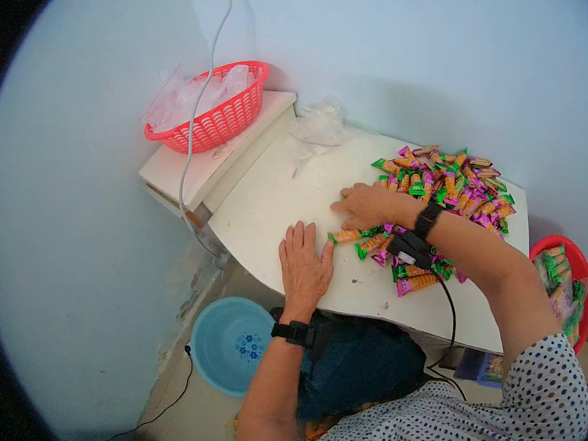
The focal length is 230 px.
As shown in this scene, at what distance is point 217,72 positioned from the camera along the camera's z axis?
22.48 inches

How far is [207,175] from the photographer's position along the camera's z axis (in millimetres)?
460

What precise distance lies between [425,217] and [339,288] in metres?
0.195

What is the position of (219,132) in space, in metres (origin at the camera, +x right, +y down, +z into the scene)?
(-0.169, -0.192, 0.456)

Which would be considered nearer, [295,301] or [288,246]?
[295,301]

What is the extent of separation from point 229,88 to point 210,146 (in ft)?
0.507

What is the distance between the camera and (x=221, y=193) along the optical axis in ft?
1.781

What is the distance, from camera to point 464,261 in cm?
23.4

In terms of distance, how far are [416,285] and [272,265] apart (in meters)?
0.271

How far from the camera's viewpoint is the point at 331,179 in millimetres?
508

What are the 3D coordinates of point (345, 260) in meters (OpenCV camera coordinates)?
(0.094, 0.074, 0.405)

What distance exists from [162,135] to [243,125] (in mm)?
195

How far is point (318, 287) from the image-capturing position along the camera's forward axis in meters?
0.357

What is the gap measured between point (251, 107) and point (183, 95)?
0.182 metres

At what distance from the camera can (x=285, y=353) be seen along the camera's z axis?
0.950 ft

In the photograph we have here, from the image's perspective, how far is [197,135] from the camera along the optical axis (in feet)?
1.421

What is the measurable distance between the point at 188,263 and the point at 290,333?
2.449ft

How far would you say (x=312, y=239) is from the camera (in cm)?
41.2

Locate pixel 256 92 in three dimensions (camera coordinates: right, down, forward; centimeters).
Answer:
(-9.3, -29.1, 45.4)
